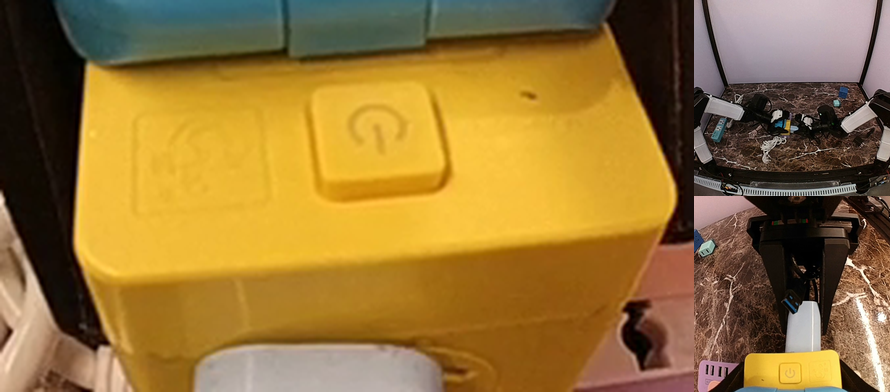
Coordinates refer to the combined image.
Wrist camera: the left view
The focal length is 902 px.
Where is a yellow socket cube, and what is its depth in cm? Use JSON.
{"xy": [372, 224], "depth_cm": 8.0}
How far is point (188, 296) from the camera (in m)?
0.081
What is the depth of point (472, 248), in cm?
8.0
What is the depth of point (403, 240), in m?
0.080
